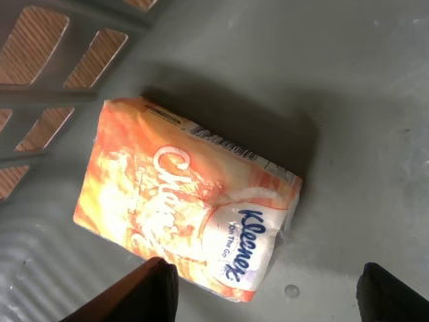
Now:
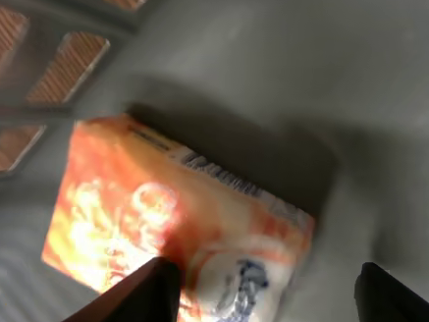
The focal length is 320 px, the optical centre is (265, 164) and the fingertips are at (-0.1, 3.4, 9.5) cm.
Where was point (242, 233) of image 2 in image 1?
[243, 186]
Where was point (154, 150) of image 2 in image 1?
[169, 123]
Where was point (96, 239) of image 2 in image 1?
[120, 199]
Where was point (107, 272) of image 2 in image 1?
[128, 228]
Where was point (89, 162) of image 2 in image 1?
[116, 133]
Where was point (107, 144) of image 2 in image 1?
[131, 118]
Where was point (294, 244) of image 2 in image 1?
[285, 194]
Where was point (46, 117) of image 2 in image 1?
[76, 101]
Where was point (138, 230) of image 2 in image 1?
[156, 189]
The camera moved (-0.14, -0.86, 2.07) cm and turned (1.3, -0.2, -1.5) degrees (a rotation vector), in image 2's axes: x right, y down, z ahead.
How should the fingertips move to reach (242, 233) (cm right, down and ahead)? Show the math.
In image 1: (243, 186)
Lens distortion: small
Corrected for the turn = (243, 186) rotated by (-1.3, 0.2, 1.5) degrees = (243, 193)
Disparity in y = 193 - 233 = -40 px
Pixels from centre = 193 - 164 = 29 px
Depth = (focal length * move down - pixels from centre * move ahead) / disparity = (320 * (-0.86) - 29 * 2.07) / (-40) = (-275.2 - 60.03) / (-40) = -335.23 / (-40) = 8.4 cm
Right of the camera = (x - centre x) * depth / focal length = (242 - 265) * 8.4 / 320 = -0.6 cm
Down from the camera = (y - centre y) * depth / focal length = (233 - 164) * 8.4 / 320 = 1.8 cm
From the fingertips = (right, down, depth) - fingertips = (-0.6, 1.8, 8.4) - (-0.1, 3.4, 9.5) = (-0.5, -1.6, -1.1) cm
Is that point where the fingertips would close? no
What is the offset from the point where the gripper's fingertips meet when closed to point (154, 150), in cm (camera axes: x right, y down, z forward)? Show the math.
In image 1: (169, 123)
Lens distortion: small
Corrected for the turn = (169, 123) rotated by (-1.3, 0.2, 1.5) degrees = (171, 128)
Disparity in y = 128 - 150 = -22 px
Pixels from centre = 128 - 164 = -36 px
Depth = (focal length * move down - pixels from centre * move ahead) / disparity = (320 * (-0.86) - (-36) * 2.07) / (-22) = (-275.2 - (-74.52)) / (-22) = -200.68 / (-22) = 9.1 cm
Right of the camera = (x - centre x) * depth / focal length = (154 - 265) * 9.1 / 320 = -3.2 cm
Down from the camera = (y - centre y) * depth / focal length = (150 - 164) * 9.1 / 320 = -0.4 cm
From the fingertips = (right, down, depth) - fingertips = (-3.2, -0.4, 9.1) - (-0.1, 3.4, 9.5) = (-3.1, -3.8, -0.4) cm
Is that point where the fingertips would close? no
